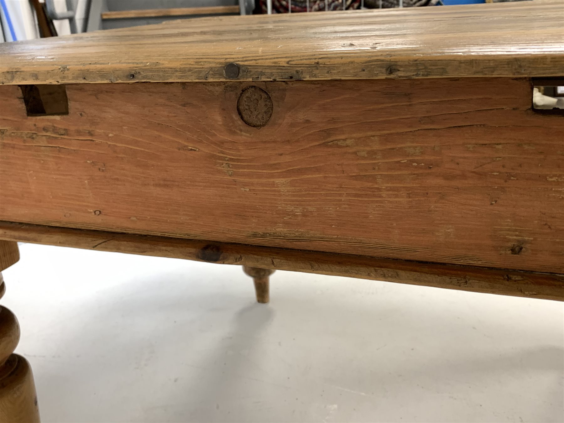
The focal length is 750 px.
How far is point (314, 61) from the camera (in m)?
0.57
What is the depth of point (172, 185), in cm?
64.3
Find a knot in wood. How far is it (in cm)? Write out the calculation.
Location: (255, 107)
Opposite edges: (250, 87), (260, 126)
Size in the image = √((260 - 250)² + (126 - 87)²) = 40 px
Physical size ≈ 3.3 cm
Depth = focal length · physical size / size in the image = 750 · 3.3 / 40 = 61.9 cm
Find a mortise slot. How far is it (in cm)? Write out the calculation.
Location: (45, 100)
Opposite edges: (23, 97), (68, 103)
Size in the image = √((68 - 23)² + (103 - 97)²) = 45 px
Physical size ≈ 4.3 cm
Depth = focal length · physical size / size in the image = 750 · 4.3 / 45 = 71.7 cm
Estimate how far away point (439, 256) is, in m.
0.61
